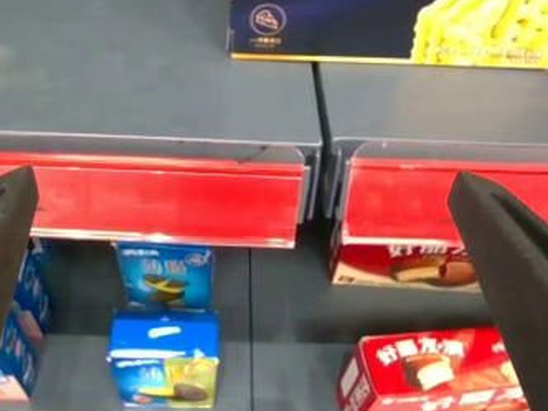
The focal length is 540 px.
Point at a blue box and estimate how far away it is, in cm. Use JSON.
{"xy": [165, 342], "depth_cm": 47.3}
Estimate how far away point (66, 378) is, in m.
0.568
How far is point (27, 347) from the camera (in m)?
0.549
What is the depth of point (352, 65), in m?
0.271
